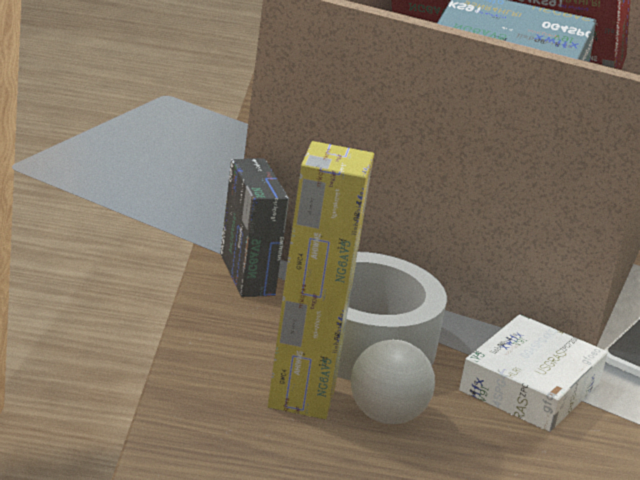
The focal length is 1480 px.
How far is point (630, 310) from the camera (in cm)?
119.4
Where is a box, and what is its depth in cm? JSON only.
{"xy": [253, 227], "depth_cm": 110.1}
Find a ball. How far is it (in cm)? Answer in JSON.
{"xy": [392, 382], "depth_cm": 97.3}
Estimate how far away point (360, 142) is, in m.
1.122
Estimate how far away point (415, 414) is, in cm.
98.8
